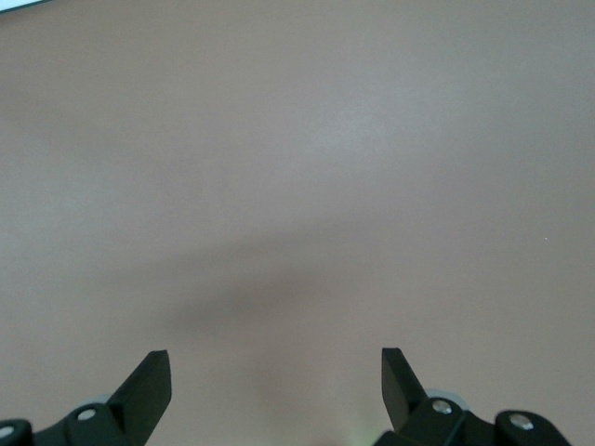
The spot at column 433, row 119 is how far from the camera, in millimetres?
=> 607 millimetres.
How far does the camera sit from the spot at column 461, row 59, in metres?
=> 0.591 metres.
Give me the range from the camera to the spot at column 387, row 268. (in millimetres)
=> 648 millimetres.
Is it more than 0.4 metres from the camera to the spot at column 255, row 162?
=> Yes.
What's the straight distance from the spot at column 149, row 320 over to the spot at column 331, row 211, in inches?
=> 15.9 inches.
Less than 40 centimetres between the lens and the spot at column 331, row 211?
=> No.
